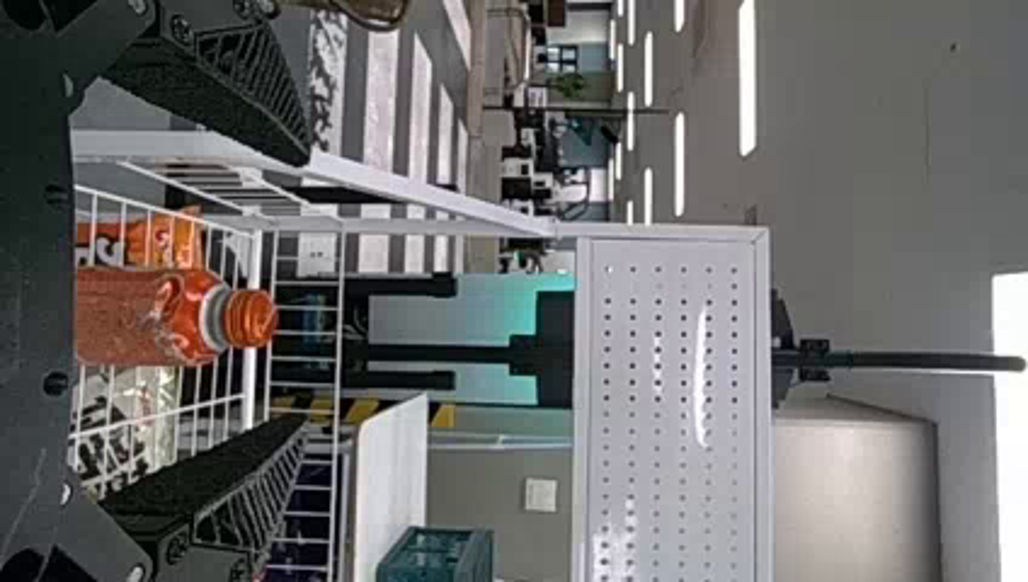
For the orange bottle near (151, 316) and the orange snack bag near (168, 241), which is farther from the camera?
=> My answer is the orange snack bag.
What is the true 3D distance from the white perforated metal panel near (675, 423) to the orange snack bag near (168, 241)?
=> approx 532 millimeters
